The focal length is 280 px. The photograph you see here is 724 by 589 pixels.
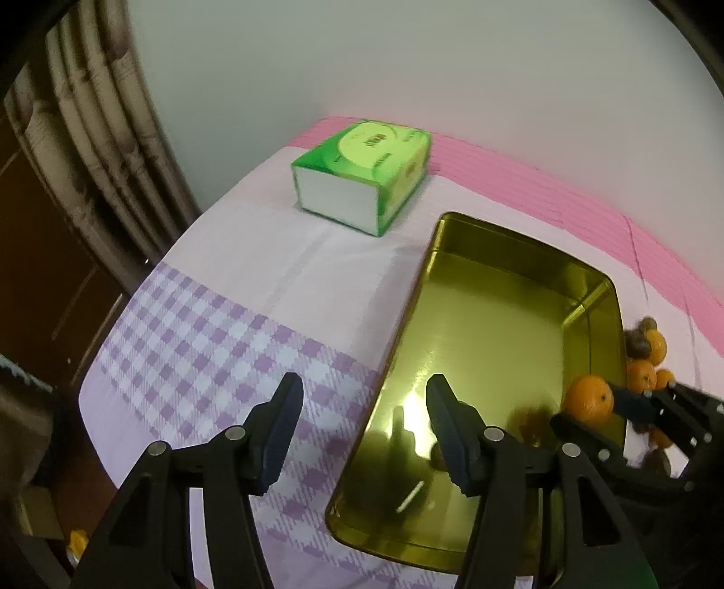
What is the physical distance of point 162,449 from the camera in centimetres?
6.0

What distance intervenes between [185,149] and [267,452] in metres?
0.983

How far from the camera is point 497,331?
205mm

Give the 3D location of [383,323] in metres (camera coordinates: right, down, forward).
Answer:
(0.015, 0.013, 0.209)

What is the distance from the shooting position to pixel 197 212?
931 millimetres

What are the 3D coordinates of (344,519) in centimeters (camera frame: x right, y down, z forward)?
(-1.2, 13.5, 13.9)

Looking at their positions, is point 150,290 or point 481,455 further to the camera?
point 150,290

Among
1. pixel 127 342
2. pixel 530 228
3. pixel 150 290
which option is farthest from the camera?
pixel 530 228

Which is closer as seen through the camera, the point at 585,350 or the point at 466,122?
the point at 585,350

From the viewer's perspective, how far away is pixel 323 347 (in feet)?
0.650

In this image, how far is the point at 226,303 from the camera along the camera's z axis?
8.74 inches

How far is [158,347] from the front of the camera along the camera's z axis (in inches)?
7.92

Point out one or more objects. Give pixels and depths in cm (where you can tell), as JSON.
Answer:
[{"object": "green tissue pack", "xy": [362, 172], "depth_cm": 21.7}, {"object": "orange mandarin", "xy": [588, 399], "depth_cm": 11.9}, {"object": "checked cloth", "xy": [217, 345], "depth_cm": 20.2}, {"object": "gold tin", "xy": [607, 290]}]

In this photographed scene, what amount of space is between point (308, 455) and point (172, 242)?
1.078 metres

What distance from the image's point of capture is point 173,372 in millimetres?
190

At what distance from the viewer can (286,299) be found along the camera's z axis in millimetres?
222

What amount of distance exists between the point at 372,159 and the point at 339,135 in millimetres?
70

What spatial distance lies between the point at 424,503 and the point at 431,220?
25.1 cm
